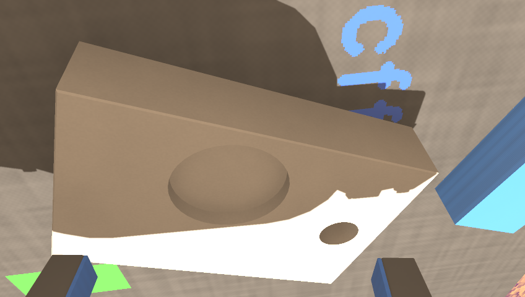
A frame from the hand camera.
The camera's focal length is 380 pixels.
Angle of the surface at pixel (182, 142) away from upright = 90 deg
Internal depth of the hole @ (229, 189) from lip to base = 0.2 inches
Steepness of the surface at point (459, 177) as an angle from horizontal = 90 deg
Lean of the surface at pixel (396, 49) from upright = 90 deg
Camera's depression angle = 46 deg
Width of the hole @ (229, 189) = 1.6 inches
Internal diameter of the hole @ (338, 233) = 0.6 inches
